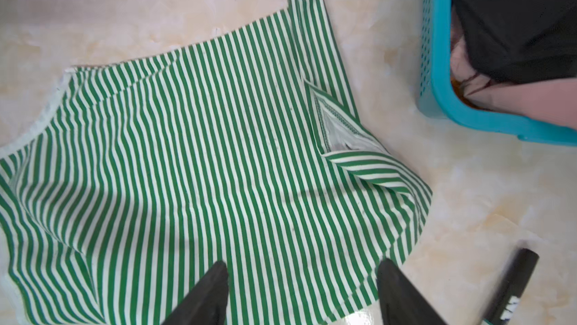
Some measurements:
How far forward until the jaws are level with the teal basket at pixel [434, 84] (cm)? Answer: 10.7 cm more.
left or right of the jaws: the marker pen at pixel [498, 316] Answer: My answer: right.
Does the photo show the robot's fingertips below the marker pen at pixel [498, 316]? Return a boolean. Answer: False.
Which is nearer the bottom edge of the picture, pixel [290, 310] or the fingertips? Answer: Pixel [290, 310] is closer to the bottom edge than the fingertips.
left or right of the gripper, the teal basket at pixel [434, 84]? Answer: Right, I think.
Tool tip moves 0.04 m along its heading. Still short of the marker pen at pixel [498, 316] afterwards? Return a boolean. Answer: true
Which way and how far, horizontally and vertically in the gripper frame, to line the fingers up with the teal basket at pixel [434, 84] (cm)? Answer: Move 10.1 cm right and 4.6 cm up.
